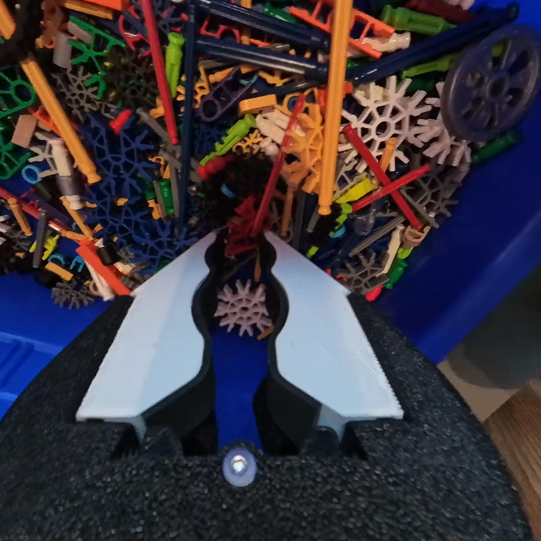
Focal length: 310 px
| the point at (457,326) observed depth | 146 mm |
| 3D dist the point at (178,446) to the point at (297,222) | 120 mm |
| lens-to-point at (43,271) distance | 166 mm |
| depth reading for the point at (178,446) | 58 mm |
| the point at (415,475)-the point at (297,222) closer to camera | The point at (415,475) |
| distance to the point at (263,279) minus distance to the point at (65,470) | 125 mm |
